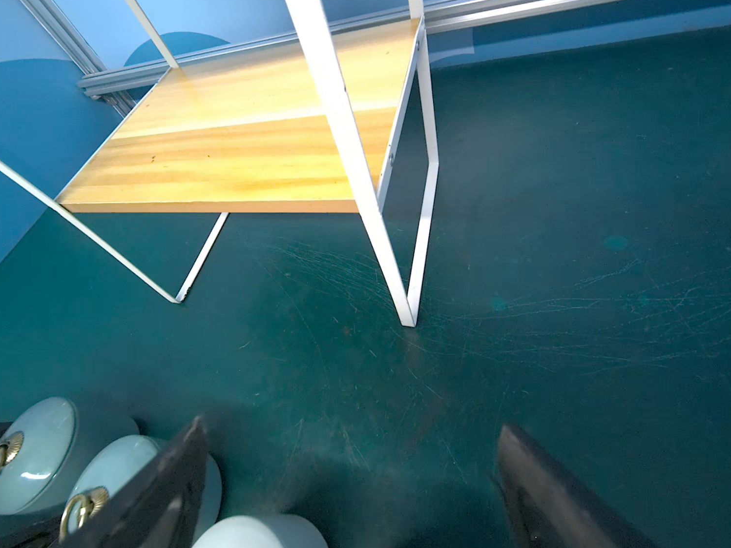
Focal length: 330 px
The lateral offset of the lid at (x=44, y=423) from the gripper fingertips is 0.24 meters left.
The gripper's remaining advance to be level with the lid at (x=44, y=423) is 0.12 meters.
